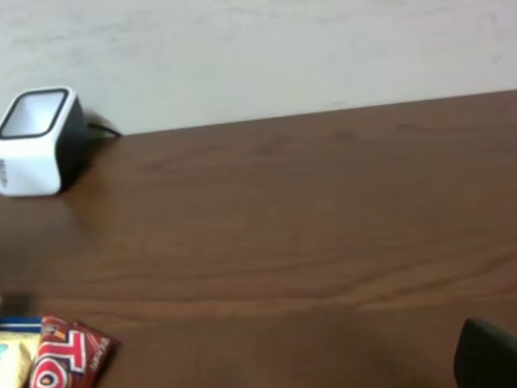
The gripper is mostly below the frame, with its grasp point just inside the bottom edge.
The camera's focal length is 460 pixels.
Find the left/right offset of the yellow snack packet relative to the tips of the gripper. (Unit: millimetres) 131 to the left
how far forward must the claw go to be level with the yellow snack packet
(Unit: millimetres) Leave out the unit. 154
